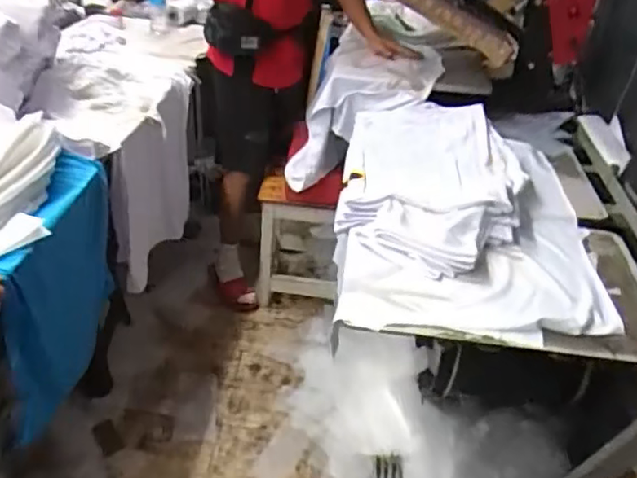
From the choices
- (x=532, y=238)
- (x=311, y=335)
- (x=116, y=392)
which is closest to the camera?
(x=532, y=238)

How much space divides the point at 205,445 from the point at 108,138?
93.6 centimetres

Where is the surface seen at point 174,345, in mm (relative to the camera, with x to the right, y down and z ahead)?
(-489, 364, 2121)

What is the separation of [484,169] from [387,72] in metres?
0.499

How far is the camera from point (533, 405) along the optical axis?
184.3cm

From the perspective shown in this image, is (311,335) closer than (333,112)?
No

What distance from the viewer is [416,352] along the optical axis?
83.29 inches

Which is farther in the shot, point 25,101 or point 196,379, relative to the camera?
point 196,379

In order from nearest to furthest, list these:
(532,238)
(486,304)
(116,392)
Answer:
(486,304)
(532,238)
(116,392)

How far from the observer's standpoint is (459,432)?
184.2 centimetres

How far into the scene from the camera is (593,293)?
114.3cm

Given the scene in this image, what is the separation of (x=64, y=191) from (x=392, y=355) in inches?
48.32

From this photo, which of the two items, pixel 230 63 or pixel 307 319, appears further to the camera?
pixel 307 319

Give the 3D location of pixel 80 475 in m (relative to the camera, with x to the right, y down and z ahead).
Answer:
(-0.645, 0.640, 1.688)

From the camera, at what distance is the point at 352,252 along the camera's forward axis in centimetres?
122.7

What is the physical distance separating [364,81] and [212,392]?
108.0cm

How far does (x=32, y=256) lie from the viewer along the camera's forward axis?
1099 millimetres

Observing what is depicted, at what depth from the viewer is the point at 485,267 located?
121.6 cm

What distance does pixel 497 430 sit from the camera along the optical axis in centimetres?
191.2

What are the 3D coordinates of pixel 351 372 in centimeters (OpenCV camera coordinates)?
(11.1, 44.6, 209.5)

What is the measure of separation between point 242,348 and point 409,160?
3.338 ft

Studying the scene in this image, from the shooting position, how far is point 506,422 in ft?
6.223

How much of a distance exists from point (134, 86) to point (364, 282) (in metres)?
0.980
